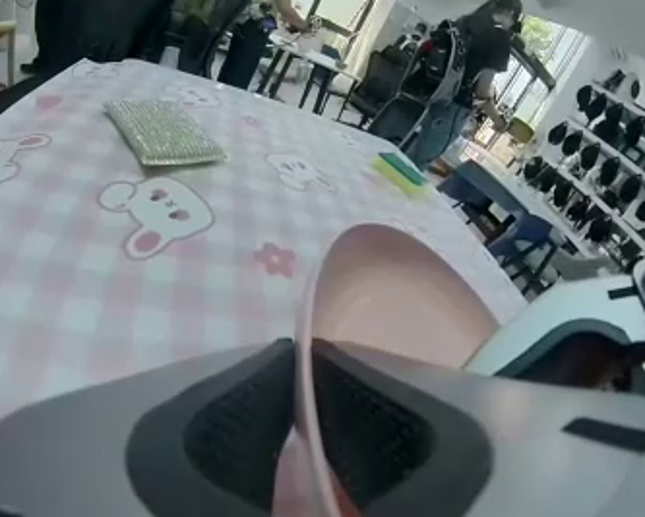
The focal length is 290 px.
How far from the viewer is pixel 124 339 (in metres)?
0.134

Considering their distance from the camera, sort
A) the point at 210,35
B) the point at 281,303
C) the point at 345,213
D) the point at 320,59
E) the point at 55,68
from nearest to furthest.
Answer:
the point at 281,303 → the point at 345,213 → the point at 55,68 → the point at 210,35 → the point at 320,59

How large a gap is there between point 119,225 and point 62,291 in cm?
6.2

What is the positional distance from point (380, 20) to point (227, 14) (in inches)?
143.65

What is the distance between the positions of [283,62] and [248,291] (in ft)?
7.340

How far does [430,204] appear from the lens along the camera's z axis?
467 millimetres

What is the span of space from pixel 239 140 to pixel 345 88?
10.182 feet

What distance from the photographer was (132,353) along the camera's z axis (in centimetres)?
13.3

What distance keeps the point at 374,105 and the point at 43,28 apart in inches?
115.80

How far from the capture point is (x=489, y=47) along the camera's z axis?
104.7 cm

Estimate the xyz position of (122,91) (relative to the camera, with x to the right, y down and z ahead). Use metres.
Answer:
(-0.256, -0.205, 0.278)

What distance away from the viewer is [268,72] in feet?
6.427

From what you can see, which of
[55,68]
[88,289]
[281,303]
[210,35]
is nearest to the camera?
[88,289]

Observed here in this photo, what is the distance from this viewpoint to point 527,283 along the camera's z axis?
1.622 m

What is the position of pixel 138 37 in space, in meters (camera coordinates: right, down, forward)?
(-0.558, -0.651, 0.608)

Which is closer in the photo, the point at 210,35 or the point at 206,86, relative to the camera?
the point at 206,86

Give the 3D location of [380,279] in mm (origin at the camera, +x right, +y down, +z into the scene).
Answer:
(36, 14, 185)

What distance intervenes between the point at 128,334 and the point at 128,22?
85.2 cm

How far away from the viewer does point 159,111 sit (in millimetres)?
255

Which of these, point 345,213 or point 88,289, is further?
point 345,213

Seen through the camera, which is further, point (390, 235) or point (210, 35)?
point (210, 35)

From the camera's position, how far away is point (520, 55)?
3.983 meters

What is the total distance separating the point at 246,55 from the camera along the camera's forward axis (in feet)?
4.952
